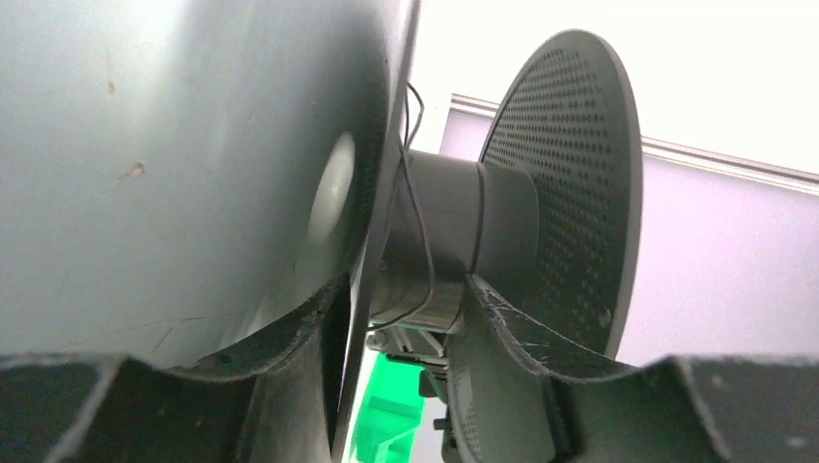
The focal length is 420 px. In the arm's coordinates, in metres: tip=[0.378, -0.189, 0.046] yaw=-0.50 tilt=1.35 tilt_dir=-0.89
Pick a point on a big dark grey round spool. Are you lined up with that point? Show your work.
Big dark grey round spool: at (564, 132)
Spot straight below the gripper: (296, 258)
Offset right in the image: about 0.073 m
Offset up in the image: about 0.004 m
Image right, in the arm's axes = (cos(yaw), sin(yaw)) = (cos(-0.50), sin(-0.50)) = (0.878, -0.479)
Image up, in the arm's axes = (-sin(yaw), cos(yaw)) = (0.479, 0.878)
Move = offset right * image right + offset up * image up = 0.073 * (0.878, -0.479) + 0.004 * (0.479, 0.878) = (0.066, -0.031) m
New position = tip + move = (0.378, -0.189) + (0.066, -0.031) = (0.444, -0.220) m
Distance to move = sqrt(0.066^2 + (-0.031)^2) = 0.073 m
Lined up (within 0.02 m)? 0.073 >= 0.02, so no
